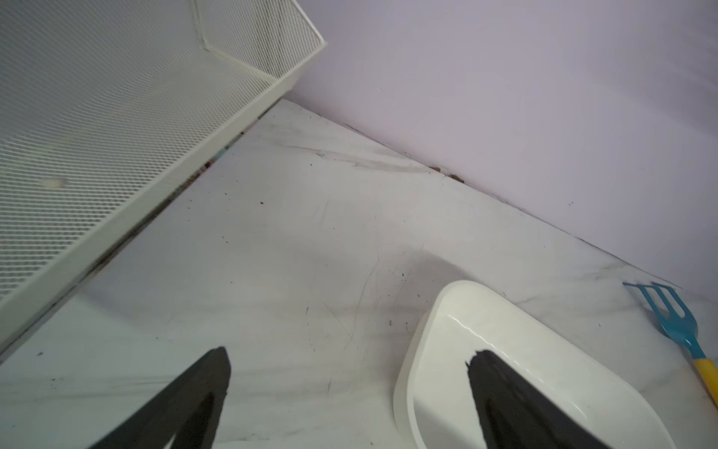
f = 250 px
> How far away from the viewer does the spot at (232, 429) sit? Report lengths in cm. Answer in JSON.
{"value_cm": 21.3}
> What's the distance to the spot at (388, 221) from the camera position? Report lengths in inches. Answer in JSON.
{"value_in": 14.8}
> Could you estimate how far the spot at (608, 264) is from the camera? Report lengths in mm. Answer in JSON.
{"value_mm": 438}
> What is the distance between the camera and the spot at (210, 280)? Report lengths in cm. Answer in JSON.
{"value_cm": 27.3}
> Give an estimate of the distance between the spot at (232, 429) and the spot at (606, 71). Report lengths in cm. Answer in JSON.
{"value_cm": 52.8}
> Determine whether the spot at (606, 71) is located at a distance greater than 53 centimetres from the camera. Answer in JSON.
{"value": false}
